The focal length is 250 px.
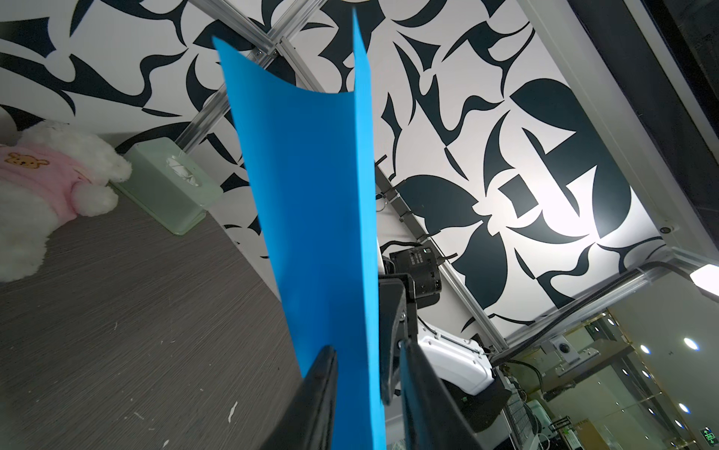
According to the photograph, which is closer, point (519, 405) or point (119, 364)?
point (119, 364)

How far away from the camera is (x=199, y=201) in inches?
23.50

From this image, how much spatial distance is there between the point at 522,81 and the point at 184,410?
3.144 ft

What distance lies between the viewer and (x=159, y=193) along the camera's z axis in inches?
22.32

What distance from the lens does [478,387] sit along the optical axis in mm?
393

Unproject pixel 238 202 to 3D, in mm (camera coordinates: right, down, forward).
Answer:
(-396, -42, 783)

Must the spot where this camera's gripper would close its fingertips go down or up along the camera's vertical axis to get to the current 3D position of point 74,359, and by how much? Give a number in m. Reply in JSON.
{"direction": "down", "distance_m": 0.142}

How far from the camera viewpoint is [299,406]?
0.065 meters

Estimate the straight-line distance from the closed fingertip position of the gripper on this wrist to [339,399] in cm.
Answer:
2.7

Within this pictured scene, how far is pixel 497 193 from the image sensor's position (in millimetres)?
676

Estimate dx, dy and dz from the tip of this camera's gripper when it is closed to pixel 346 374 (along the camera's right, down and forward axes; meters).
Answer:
(-0.008, 0.010, 0.008)

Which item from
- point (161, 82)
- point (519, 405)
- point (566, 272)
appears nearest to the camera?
point (161, 82)

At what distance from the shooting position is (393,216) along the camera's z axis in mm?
723

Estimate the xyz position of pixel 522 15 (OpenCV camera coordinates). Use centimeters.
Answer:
(37.4, -44.9, 59.6)

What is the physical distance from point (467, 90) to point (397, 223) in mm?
371

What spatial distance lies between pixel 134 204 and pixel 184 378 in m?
0.372

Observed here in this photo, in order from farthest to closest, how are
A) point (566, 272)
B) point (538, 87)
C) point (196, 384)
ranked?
point (566, 272), point (538, 87), point (196, 384)

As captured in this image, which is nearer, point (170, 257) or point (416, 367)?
point (416, 367)

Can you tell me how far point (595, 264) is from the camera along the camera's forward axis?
0.669 metres

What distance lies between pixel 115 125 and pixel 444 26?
80.4cm

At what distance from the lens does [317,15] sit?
659 millimetres

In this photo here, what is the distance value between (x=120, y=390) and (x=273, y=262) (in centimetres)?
49.9

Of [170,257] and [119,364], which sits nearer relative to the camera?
[119,364]

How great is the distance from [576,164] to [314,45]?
2.430ft

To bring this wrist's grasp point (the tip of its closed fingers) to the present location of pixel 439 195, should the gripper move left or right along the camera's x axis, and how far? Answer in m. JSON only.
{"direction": "right", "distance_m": 0.205}

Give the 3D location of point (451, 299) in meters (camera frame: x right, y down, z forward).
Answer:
(0.256, 0.227, 0.742)

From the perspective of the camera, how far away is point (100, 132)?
55.1cm
